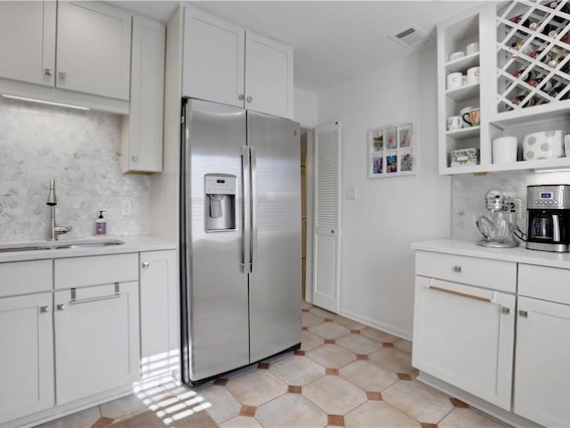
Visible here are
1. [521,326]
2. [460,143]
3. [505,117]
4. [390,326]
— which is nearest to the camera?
[521,326]

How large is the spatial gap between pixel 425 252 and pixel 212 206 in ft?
4.83

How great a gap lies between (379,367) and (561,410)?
103 cm

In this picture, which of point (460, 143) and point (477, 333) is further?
point (460, 143)

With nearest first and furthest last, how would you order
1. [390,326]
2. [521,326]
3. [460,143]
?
[521,326] < [460,143] < [390,326]

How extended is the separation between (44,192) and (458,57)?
3046 mm

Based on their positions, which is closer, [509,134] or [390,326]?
[509,134]

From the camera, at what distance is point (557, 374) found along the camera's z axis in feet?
4.99

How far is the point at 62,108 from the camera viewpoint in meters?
2.12

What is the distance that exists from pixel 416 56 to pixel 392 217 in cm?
144

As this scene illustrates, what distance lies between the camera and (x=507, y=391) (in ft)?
5.50

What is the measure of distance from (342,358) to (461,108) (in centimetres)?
215

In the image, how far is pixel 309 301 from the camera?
3788 mm

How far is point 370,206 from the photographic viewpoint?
3.12 metres

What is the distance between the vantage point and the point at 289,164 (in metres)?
2.42

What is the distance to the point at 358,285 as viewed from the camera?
3.24 metres

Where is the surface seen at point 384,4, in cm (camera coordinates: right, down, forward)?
(66, -139, 205)

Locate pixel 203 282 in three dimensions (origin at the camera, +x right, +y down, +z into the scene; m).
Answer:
(-0.54, 0.45, 2.00)

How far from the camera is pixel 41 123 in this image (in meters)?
2.04

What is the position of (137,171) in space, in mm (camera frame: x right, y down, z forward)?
(-1068, -309, 2180)

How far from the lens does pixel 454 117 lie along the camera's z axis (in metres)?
2.21

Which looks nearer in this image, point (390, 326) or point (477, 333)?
point (477, 333)

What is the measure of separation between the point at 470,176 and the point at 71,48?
2.89 m
